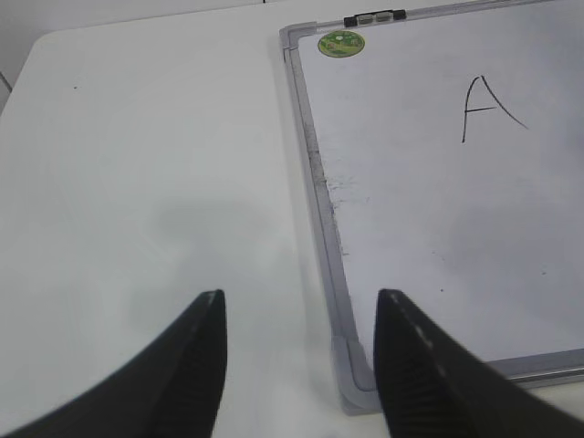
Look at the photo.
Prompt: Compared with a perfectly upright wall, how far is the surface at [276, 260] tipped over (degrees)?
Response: 90

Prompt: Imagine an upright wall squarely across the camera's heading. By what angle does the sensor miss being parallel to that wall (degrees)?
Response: 54

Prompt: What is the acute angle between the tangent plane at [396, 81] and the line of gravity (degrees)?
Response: 90

